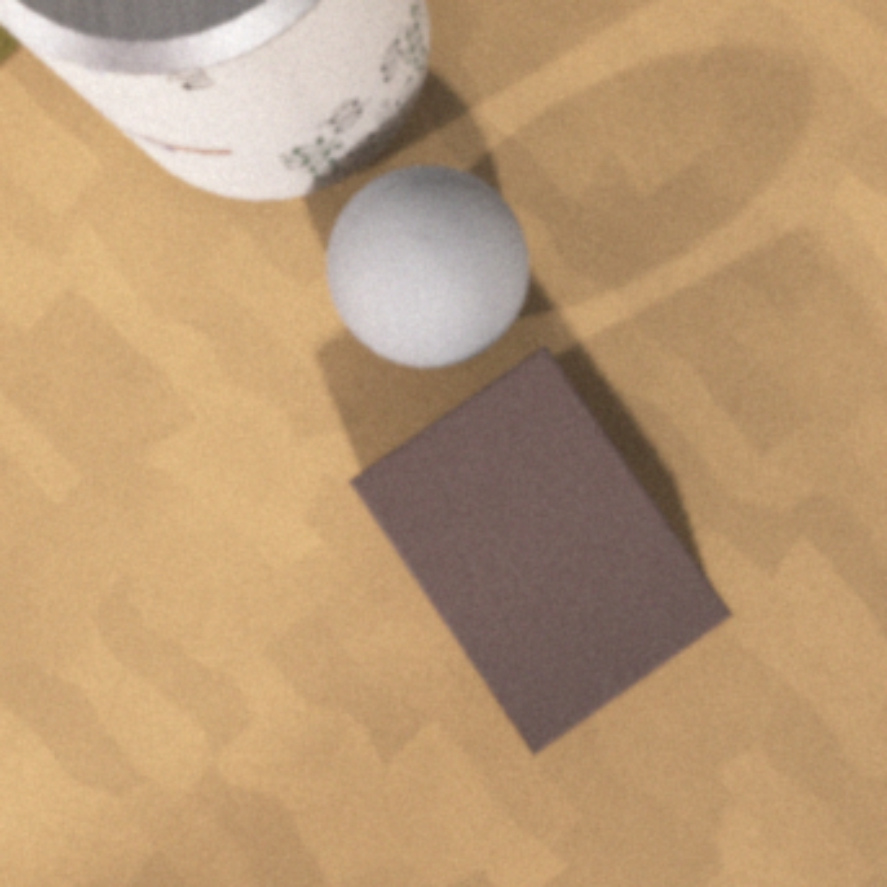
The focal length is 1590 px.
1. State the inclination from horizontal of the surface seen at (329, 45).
90°
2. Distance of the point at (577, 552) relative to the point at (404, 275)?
66 mm
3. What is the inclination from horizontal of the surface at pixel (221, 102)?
90°
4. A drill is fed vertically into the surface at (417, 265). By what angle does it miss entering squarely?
8°
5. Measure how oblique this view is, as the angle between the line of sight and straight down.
5°
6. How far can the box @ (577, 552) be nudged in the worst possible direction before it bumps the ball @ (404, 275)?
7 mm
